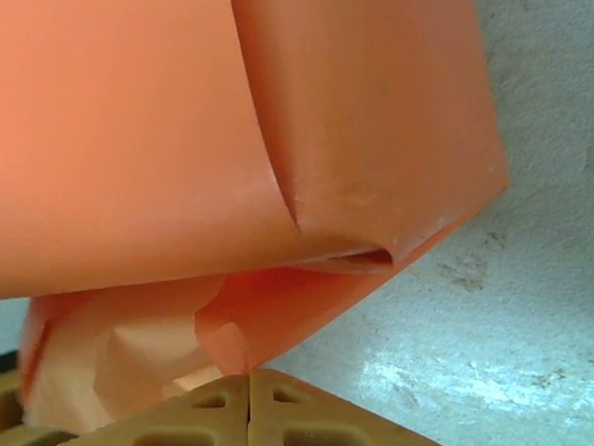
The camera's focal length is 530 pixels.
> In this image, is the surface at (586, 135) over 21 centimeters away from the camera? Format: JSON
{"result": false}
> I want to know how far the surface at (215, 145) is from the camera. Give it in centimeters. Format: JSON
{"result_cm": 6.8}
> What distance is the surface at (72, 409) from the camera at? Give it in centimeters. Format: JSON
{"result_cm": 11.8}
